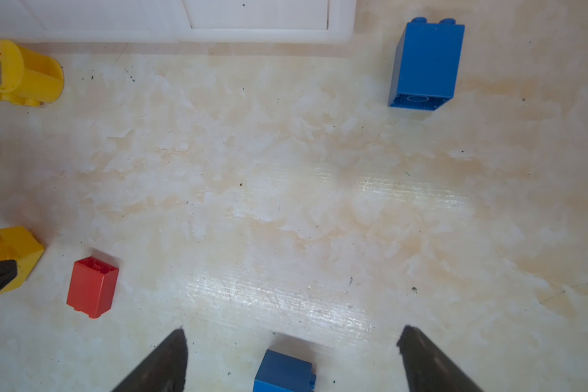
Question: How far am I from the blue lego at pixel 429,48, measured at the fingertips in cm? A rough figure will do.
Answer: 16 cm from the fingertips.

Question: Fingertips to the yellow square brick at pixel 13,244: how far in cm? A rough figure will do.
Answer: 28 cm, roughly.

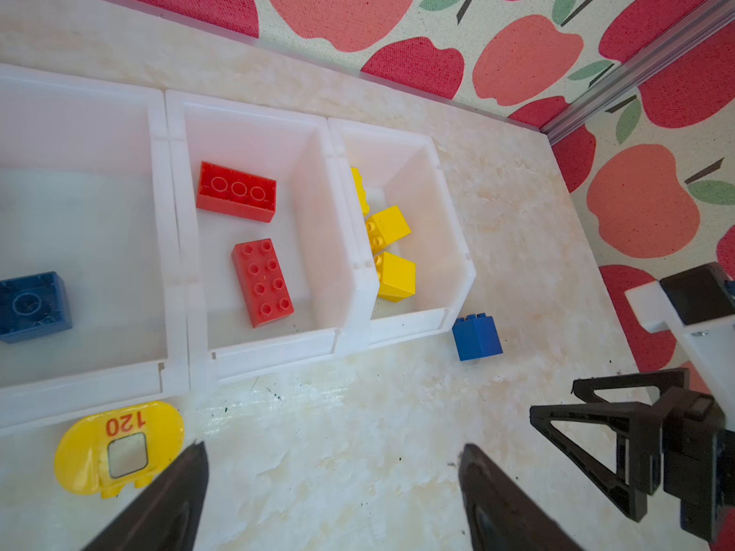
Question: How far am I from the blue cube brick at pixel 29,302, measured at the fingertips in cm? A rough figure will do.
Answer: 21 cm from the fingertips.

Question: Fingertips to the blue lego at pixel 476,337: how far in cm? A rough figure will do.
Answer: 28 cm, roughly.

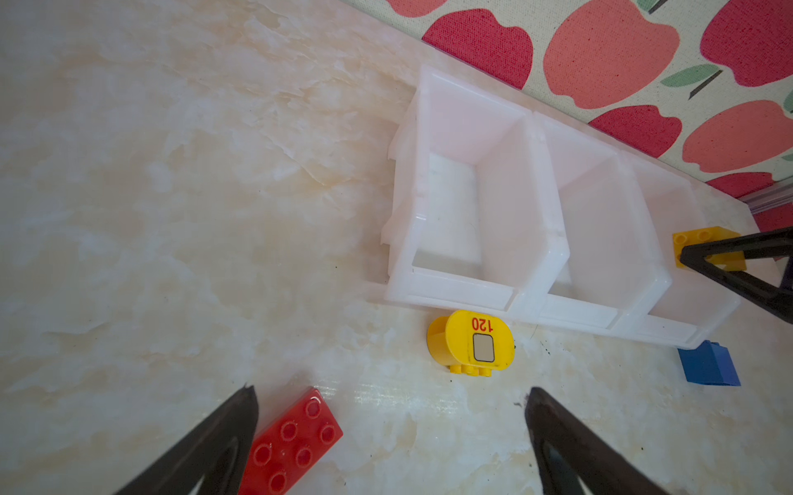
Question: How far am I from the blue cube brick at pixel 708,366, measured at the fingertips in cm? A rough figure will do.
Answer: 43 cm from the fingertips.

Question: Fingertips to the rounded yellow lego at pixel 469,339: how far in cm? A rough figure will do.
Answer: 13 cm, roughly.

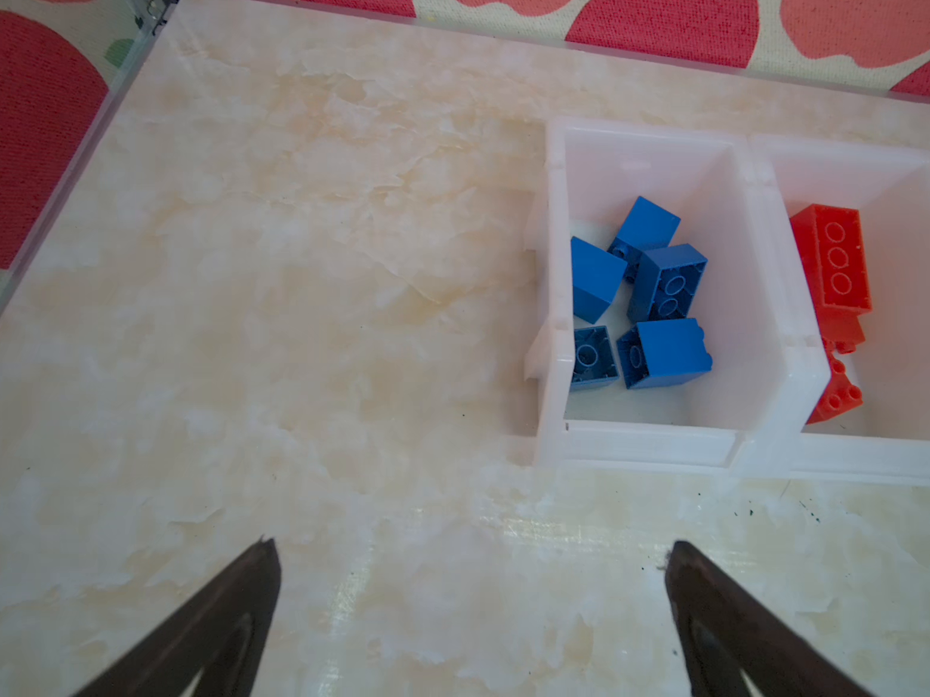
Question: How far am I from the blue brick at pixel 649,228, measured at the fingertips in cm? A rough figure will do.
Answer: 24 cm from the fingertips.

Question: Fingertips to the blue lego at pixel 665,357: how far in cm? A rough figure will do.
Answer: 19 cm, roughly.

